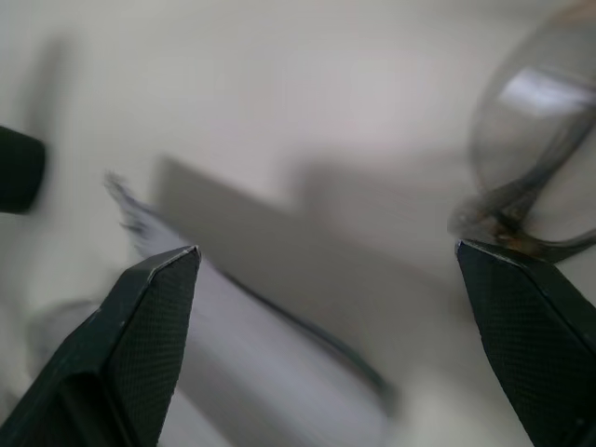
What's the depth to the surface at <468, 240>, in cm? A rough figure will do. 9 cm
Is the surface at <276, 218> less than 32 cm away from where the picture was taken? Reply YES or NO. YES
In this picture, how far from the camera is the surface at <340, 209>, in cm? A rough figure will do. 14 cm
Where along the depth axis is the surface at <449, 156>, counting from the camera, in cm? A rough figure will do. 12 cm
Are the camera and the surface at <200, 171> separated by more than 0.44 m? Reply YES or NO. NO
